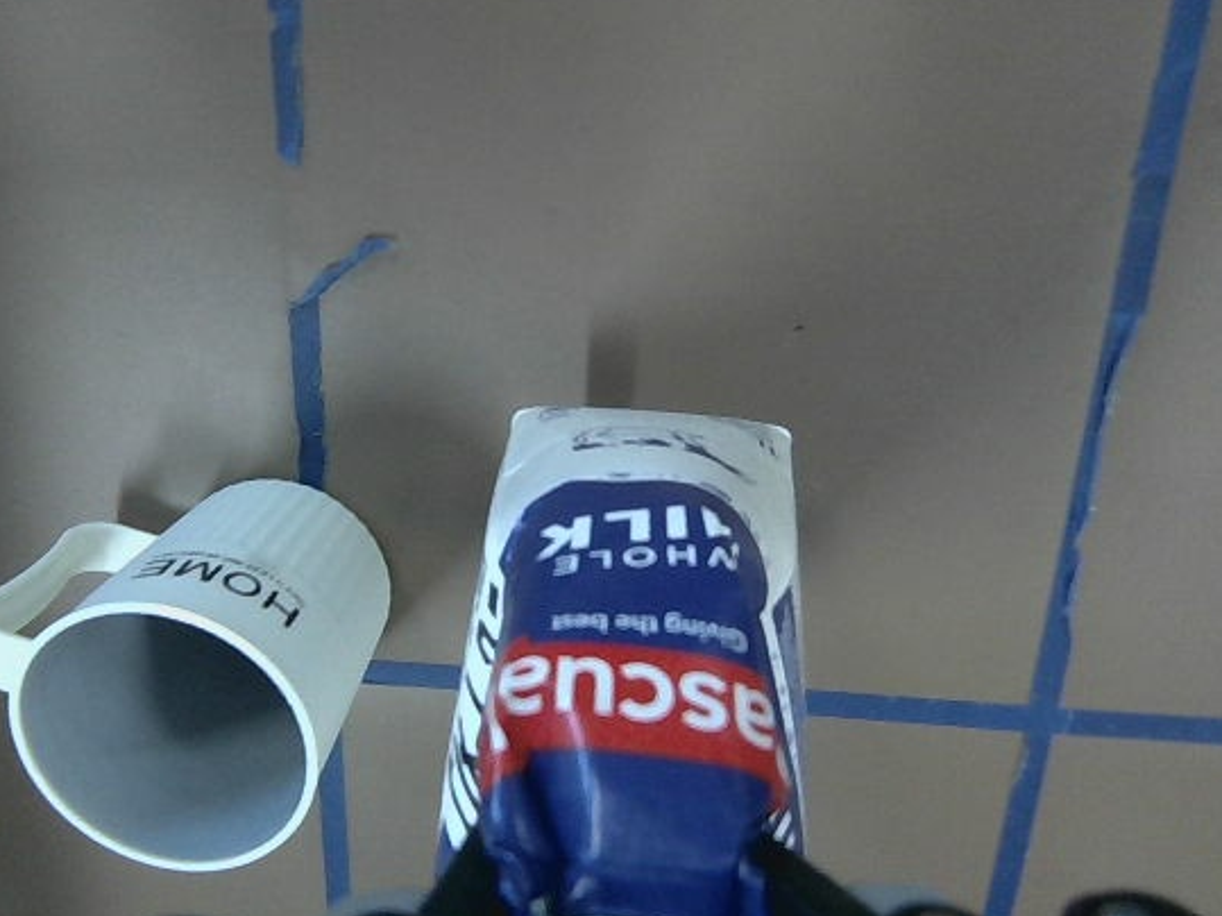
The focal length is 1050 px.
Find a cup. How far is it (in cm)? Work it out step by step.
Position in the image: (182, 704)
Endpoints: (30, 772), (384, 564)
Apparent size = sqrt((384 - 30)^2 + (772 - 564)^2) = 411 px
Physical size: about 11.7 cm
Distance from the camera = focal length * physical size / apparent size = 1050 * 11.7 / 411 = 29.9 cm
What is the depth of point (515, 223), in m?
0.31
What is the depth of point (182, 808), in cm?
30.3
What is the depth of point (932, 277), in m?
0.30
